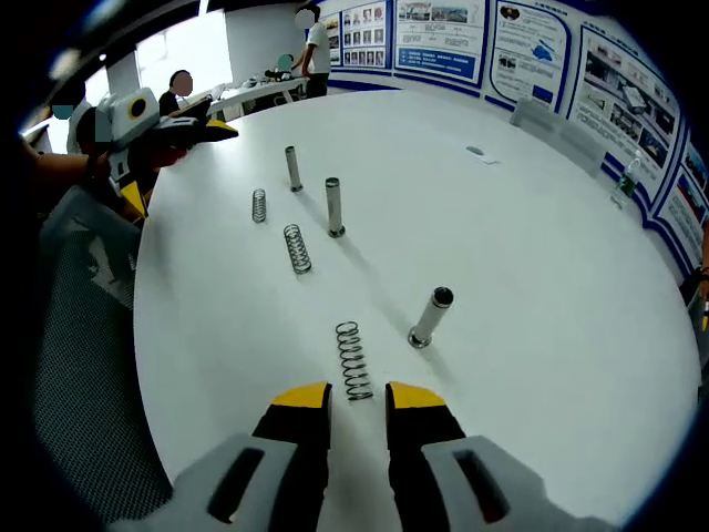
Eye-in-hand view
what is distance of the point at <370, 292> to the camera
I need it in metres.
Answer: 0.181 metres
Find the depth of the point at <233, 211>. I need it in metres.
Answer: 0.250 metres
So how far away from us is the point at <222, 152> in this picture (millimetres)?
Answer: 390 millimetres
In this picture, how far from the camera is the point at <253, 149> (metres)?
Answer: 0.376 metres
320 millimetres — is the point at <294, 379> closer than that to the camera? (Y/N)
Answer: Y
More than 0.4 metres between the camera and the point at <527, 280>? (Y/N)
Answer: N
